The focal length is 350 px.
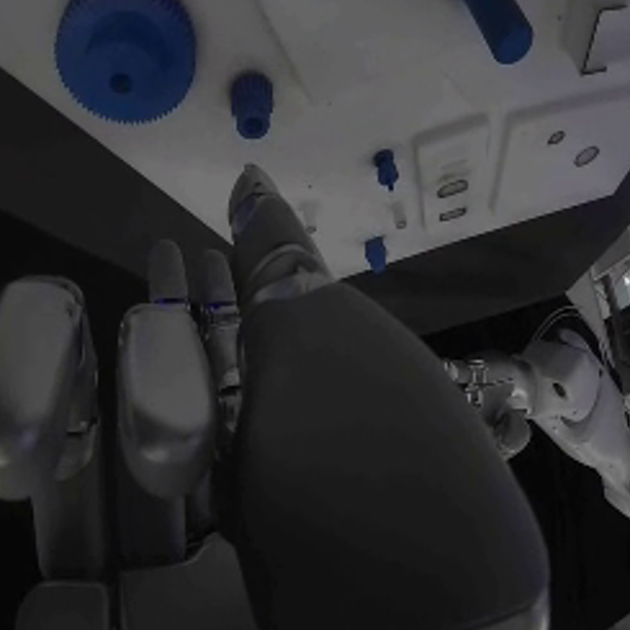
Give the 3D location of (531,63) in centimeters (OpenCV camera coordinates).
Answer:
(12.7, -11.7, 15.8)

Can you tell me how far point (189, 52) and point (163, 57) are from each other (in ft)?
0.04

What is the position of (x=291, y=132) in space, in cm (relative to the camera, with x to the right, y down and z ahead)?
(-1.3, -8.7, 19.3)

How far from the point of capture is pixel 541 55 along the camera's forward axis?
15.3 cm

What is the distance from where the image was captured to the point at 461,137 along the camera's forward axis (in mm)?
203

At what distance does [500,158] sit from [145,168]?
0.822 ft

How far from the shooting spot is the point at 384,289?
452 mm

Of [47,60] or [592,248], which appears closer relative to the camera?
[47,60]

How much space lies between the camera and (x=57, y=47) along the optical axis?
3.94 inches

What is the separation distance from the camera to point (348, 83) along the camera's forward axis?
0.15 meters

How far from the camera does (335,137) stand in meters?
0.20

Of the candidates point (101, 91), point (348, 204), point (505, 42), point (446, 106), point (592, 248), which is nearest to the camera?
point (505, 42)

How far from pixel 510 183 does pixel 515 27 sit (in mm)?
192

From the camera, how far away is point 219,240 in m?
0.28

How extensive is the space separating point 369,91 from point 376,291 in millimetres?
297

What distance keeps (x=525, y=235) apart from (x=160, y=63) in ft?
1.31

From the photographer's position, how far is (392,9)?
120 mm

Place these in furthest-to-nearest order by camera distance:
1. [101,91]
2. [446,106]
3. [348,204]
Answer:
[348,204]
[446,106]
[101,91]

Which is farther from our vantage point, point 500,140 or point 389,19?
point 500,140

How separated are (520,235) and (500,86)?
0.23 metres

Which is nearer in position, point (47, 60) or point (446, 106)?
point (47, 60)

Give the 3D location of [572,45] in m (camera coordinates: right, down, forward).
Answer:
(0.142, -0.118, 0.137)

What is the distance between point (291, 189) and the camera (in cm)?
24.1
